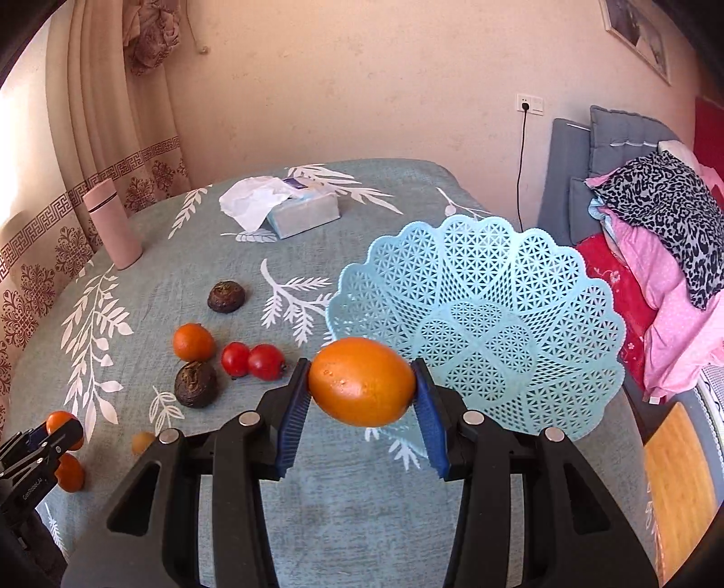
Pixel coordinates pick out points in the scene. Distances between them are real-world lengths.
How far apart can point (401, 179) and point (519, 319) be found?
0.344 m

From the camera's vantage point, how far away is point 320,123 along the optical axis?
0.918 meters

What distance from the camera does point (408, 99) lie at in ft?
2.901

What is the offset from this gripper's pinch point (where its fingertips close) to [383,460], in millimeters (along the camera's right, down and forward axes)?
(15, 68, 26)

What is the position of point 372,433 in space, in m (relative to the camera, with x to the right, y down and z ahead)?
(0.009, 0.091, 0.170)

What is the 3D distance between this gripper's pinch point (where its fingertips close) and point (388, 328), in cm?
9.7

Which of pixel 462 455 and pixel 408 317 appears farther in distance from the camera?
pixel 408 317

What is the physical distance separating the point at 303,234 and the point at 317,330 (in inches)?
6.45

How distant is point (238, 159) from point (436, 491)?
3.915 feet

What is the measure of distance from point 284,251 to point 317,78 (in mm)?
895

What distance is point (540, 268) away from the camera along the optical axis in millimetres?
210

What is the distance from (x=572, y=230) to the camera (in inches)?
41.16

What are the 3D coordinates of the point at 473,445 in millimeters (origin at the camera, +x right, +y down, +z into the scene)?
(33, 42, 66)

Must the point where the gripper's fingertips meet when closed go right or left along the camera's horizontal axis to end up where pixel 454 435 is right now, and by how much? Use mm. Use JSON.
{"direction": "right", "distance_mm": 27}

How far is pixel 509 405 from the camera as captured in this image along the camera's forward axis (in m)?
0.165

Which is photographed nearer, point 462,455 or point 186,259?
point 462,455

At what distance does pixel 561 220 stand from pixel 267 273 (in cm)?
143.6

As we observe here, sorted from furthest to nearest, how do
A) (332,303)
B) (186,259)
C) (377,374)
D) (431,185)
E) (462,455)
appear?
(431,185) → (186,259) → (332,303) → (377,374) → (462,455)

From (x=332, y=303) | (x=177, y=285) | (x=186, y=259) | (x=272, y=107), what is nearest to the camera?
(x=332, y=303)

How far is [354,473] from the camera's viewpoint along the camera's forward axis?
0.493 feet

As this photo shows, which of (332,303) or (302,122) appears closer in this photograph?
(332,303)

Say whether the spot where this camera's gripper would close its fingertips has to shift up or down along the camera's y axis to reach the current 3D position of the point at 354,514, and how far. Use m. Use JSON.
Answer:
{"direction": "down", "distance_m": 0.094}

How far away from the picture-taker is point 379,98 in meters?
0.875

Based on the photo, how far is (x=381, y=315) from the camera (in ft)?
0.737

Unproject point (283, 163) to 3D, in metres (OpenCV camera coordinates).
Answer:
(-0.300, -0.537, 1.003)

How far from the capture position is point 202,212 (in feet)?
1.475

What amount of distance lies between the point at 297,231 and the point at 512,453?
0.351 m
